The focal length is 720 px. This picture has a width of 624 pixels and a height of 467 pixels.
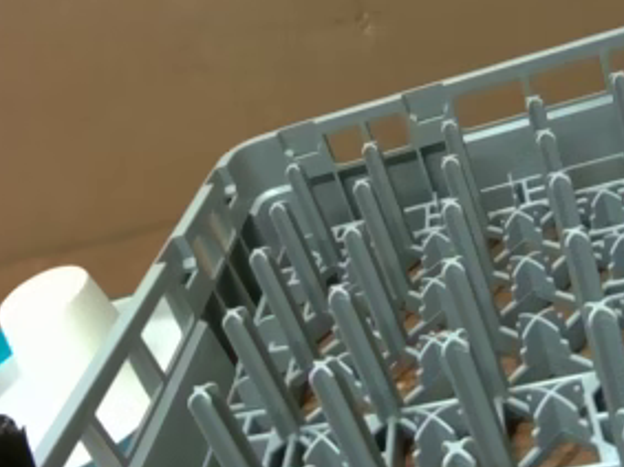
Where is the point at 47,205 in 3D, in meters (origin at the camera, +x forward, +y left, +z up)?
(0.774, 0.276, 0.030)

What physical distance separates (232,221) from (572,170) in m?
0.234

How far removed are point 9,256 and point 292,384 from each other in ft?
1.757

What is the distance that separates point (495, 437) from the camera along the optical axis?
27.3 centimetres

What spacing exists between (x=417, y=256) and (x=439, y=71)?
194 mm

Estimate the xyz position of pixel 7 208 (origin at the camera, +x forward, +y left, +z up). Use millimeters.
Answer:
(790, 324, 28)

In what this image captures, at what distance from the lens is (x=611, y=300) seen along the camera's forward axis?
0.360 metres

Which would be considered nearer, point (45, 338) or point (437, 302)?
point (437, 302)

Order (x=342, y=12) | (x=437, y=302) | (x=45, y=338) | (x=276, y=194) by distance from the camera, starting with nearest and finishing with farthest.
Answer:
(x=437, y=302) < (x=45, y=338) < (x=276, y=194) < (x=342, y=12)

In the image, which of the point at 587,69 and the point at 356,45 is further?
the point at 356,45

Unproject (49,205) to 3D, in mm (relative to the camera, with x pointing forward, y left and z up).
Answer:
(773, 274, 30)

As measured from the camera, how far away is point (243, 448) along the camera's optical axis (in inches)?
11.96

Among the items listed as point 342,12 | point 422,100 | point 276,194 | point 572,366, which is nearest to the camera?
point 572,366

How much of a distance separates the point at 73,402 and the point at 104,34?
435 mm

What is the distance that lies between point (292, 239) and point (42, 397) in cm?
18.4

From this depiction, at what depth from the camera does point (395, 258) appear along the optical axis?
0.453 metres

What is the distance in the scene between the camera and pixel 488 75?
0.469m

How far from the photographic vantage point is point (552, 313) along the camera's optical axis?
0.351 m

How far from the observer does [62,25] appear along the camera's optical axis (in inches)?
25.94

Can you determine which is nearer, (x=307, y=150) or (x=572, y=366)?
(x=572, y=366)

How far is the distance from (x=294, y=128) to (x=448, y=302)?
24.2cm

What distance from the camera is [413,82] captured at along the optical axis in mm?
599

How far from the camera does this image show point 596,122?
1.533 feet
